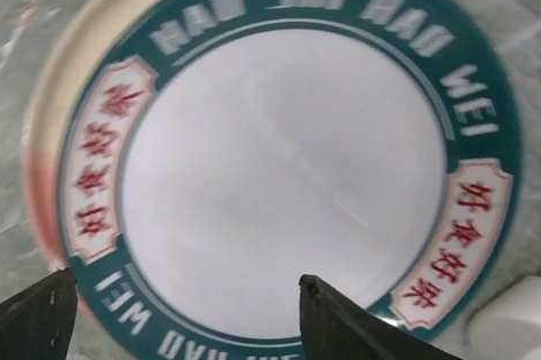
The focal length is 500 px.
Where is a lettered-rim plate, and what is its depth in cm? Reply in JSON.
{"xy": [108, 71], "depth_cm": 18.8}
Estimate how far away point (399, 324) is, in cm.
24.5
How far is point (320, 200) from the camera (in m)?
0.24
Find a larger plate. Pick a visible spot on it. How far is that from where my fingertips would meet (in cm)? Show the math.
Where the fingertips would meet: at (184, 283), depth ≈ 14.9 cm
Larger plate: at (273, 134), depth ≈ 22.4 cm
Ahead = object depth − fingertip depth = 22.4 − 14.9 = 7.5 cm
Right of the fingertips ≈ 3.8 cm
Down from the fingertips ≈ -5.8 cm
Total distance = √(ahead² + right² + down²) = √(7.5² + 3.8² + (-5.8)²) = 10.2 cm
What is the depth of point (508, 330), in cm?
24.9
